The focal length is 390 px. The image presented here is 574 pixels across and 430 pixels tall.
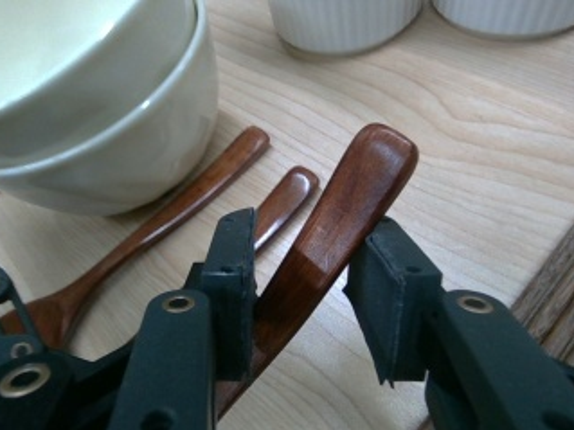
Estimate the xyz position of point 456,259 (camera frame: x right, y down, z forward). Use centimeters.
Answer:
(6.2, 1.6, 14.5)

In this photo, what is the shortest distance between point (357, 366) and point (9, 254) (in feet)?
0.584

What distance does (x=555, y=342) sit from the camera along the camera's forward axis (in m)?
0.122

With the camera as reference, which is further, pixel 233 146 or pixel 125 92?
pixel 233 146

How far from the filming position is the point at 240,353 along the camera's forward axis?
0.075m

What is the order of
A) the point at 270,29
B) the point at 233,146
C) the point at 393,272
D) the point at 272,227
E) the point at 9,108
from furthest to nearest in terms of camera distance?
the point at 270,29, the point at 233,146, the point at 272,227, the point at 9,108, the point at 393,272

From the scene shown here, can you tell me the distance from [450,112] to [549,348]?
10.5 centimetres

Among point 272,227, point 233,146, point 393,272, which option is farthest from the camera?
point 233,146

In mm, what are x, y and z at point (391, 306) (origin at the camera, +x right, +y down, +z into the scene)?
(20, 17, 74)

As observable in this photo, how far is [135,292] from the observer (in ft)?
0.543

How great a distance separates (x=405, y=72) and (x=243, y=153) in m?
0.091

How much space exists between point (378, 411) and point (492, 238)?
0.244 feet

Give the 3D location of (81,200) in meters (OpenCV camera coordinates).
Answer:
(-0.079, -0.006, 0.147)

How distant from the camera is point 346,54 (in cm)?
21.0

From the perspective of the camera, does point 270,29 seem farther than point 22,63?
Yes

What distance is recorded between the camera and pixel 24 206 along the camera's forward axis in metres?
0.207

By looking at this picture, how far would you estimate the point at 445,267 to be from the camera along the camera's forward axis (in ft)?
0.474

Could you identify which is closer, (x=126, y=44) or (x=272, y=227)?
(x=126, y=44)

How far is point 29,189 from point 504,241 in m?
0.171

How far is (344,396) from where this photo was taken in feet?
0.425

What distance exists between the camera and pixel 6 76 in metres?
0.175

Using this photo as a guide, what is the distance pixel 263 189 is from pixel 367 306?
0.339ft

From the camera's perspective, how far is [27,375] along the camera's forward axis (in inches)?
2.13
